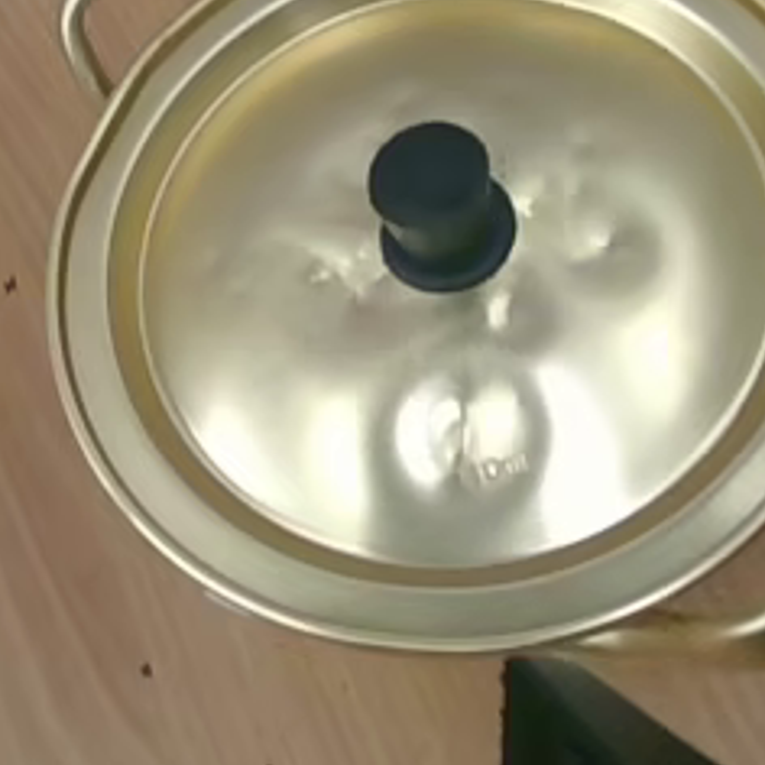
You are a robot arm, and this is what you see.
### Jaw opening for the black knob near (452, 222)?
2.2 cm

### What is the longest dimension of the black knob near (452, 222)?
3.3 cm

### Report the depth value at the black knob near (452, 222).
23.3 cm

